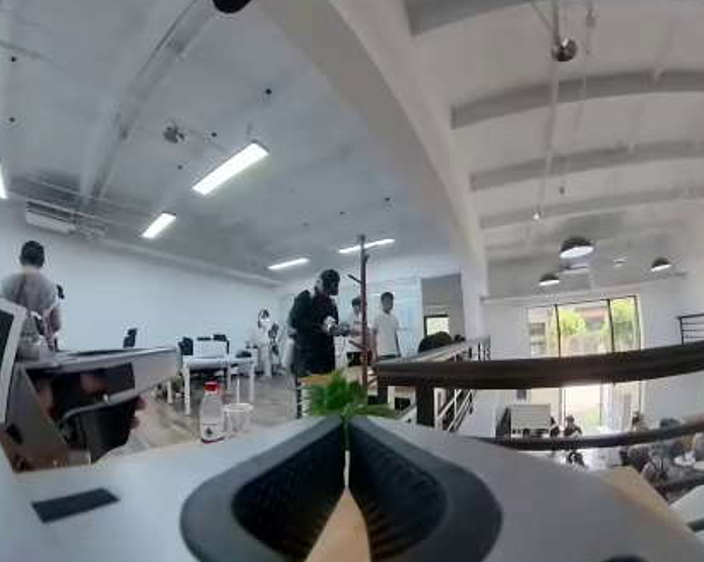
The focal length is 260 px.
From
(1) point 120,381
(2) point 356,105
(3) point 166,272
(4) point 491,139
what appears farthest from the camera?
(3) point 166,272

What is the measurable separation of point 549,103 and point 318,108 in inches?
116.85

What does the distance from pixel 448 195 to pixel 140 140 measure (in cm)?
417.7

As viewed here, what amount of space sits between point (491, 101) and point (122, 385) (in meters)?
4.181

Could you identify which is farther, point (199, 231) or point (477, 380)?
point (199, 231)

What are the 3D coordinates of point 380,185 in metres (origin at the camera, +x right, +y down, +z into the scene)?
(0.542, -1.833, 4.797)

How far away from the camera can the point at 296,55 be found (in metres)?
2.176

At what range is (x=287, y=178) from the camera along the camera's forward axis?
443.3cm

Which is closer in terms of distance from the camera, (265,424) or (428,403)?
(428,403)

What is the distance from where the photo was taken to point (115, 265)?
479.4cm

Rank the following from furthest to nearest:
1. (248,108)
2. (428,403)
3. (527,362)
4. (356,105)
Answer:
(248,108) > (356,105) > (428,403) > (527,362)

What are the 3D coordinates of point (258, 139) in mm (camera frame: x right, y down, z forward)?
(-1333, -2062, 3372)

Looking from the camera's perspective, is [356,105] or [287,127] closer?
[356,105]

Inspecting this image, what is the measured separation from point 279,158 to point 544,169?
4.340 m

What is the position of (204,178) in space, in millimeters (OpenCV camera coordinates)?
(-1744, -1231, 2717)

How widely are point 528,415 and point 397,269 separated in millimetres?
5667

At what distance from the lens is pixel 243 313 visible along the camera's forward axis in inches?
282.28

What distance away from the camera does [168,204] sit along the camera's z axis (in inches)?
184.75

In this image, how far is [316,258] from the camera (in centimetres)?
726.9

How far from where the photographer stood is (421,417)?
79.2 cm

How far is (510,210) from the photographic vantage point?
527.9 centimetres

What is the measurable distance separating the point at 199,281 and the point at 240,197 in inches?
114.57

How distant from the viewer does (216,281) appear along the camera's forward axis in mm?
6700
